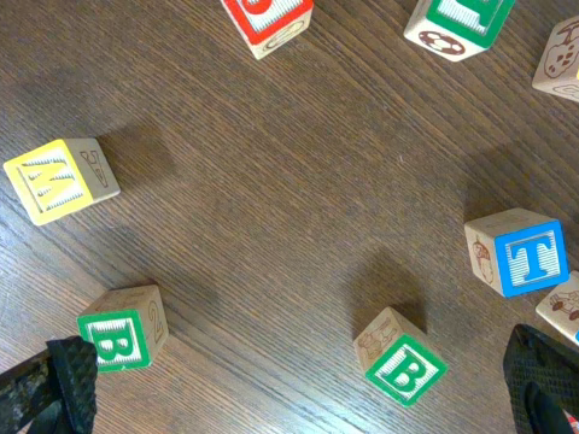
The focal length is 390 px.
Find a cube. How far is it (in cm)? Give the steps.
Location: (62, 176)
Opposite edges: (47, 145), (76, 210)
Span in pixels = sqrt((76 - 47)^2 + (210 - 145)^2) = 71 px
Real span: about 3.0 cm
Distance from the camera = focal length * real span / span in pixels = 390 * 3.0 / 71 = 16.5 cm
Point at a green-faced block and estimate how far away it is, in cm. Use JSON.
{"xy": [404, 368], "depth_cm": 18.6}
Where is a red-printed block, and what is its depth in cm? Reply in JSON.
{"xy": [270, 19], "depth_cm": 15.5}
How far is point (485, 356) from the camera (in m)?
0.219
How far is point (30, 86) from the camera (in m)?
0.189
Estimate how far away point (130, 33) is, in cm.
18.5
